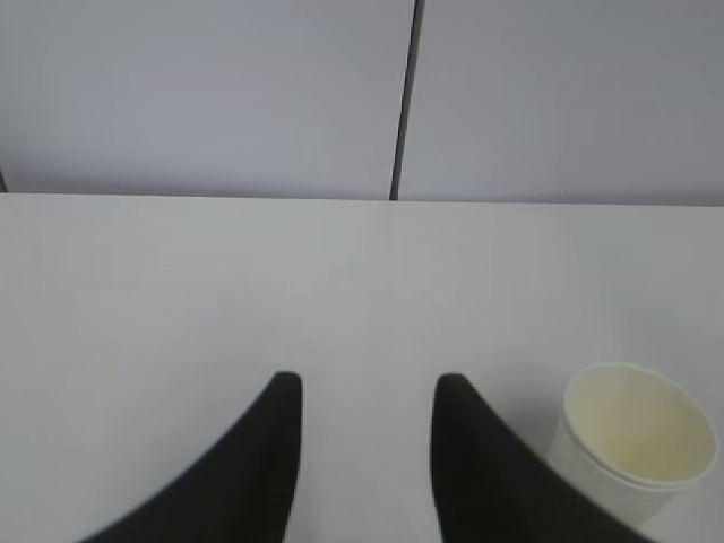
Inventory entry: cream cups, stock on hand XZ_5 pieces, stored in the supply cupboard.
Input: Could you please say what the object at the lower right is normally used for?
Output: It looks like a cup, which is normally used for holding drinks.
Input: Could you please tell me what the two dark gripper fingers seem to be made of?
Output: They seem to be made of a matte black plastic or rubber-like material.
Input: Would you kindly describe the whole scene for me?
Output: A plain white table fills most of the view, with grey panels behind it. A cream-coloured, cup-shaped object is on the right, and two black gripper fingers reach in from the bottom edge.
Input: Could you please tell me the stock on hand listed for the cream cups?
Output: XZ_5 pieces
Input: Determine whether the surface at (485, 163) is positioned at a distance of less than 10 inches from the camera.
Output: No.
Input: Tell me the distance from the viewpoint to the paper cup at (635, 436). Use a full sentence.
Output: The picture puts the paper cup at (635, 436) at a depth of 11.6 inches.
